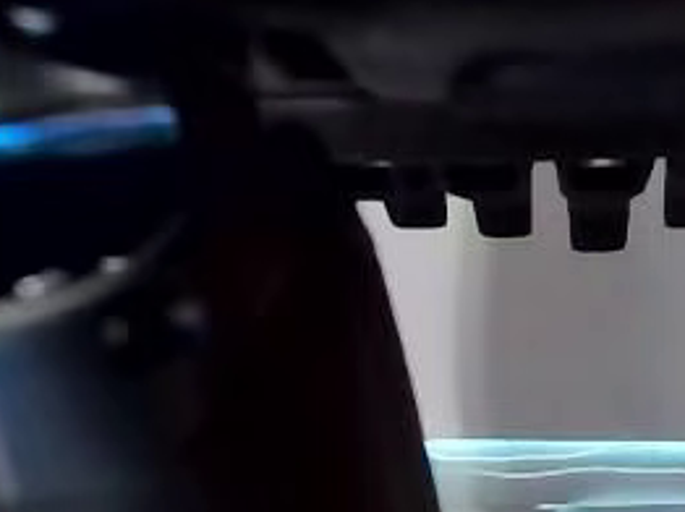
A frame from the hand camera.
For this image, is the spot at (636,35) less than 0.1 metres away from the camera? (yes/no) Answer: Yes.
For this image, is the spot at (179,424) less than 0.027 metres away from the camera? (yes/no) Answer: No.
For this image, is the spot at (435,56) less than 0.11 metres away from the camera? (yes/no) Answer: Yes.
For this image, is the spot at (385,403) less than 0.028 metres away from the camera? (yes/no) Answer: No.
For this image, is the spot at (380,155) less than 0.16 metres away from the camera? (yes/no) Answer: Yes.
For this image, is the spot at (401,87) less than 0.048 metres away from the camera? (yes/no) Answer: No.
